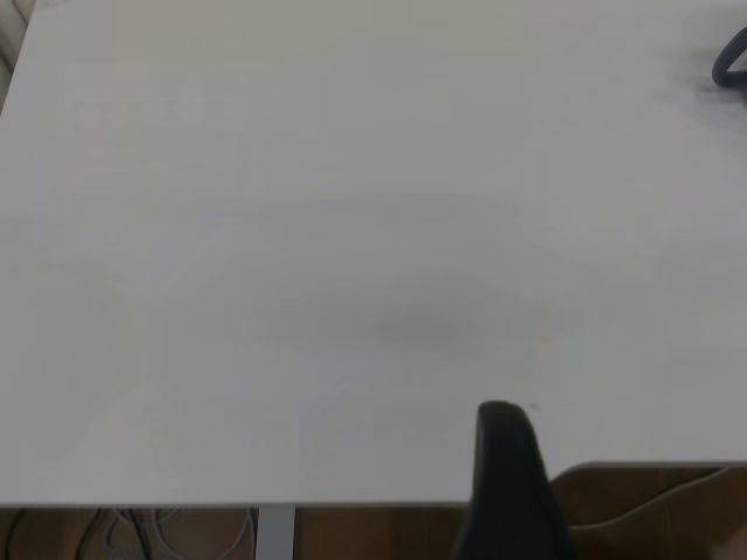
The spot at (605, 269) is 0 centimeters above the tabletop.
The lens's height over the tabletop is 46 centimeters.
